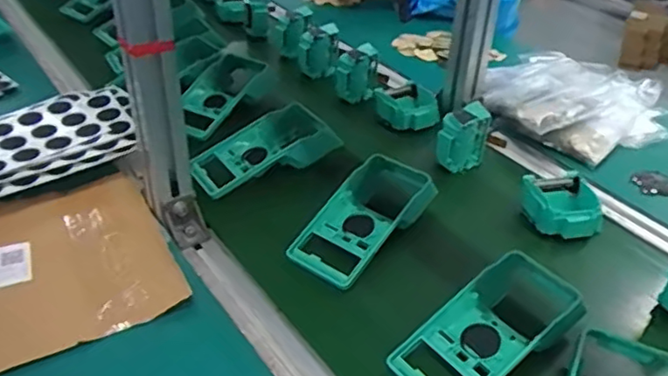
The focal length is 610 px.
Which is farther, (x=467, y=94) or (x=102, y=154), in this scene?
(x=467, y=94)

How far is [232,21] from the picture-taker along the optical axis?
1.246m

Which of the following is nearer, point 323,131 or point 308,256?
point 308,256

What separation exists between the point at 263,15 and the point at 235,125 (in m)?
0.450

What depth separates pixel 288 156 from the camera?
2.507 feet

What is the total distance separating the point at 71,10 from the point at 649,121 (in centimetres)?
110.0

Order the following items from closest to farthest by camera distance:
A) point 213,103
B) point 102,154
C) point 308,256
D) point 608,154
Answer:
1. point 308,256
2. point 102,154
3. point 608,154
4. point 213,103

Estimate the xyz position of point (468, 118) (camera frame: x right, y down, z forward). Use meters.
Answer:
(0.172, -0.089, 0.784)

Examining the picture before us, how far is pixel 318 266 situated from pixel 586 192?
0.344 meters

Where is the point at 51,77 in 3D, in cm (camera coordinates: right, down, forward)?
(-54.7, -21.4, 118.3)

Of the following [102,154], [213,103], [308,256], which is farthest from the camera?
[213,103]

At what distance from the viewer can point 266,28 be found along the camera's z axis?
3.881ft

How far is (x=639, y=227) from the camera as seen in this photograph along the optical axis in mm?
733

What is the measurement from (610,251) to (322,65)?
0.560m

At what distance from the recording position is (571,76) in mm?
864

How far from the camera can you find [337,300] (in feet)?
2.508

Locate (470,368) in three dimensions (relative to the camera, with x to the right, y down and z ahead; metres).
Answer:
(0.118, 0.156, 0.527)

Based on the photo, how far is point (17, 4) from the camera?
1.398 meters

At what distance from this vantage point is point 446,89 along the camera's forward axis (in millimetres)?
894

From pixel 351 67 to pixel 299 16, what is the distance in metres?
0.197

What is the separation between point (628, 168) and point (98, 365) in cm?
68.2

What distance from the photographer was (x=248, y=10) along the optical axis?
1.203m

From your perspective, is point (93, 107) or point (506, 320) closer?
point (506, 320)
